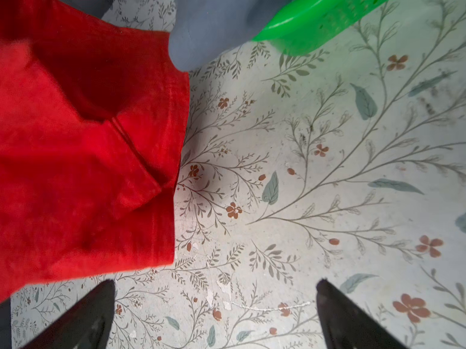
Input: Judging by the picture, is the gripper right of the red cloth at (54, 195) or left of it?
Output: Right.
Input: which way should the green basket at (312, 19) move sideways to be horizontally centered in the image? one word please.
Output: Left.
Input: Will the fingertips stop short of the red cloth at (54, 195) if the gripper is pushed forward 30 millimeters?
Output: Yes.
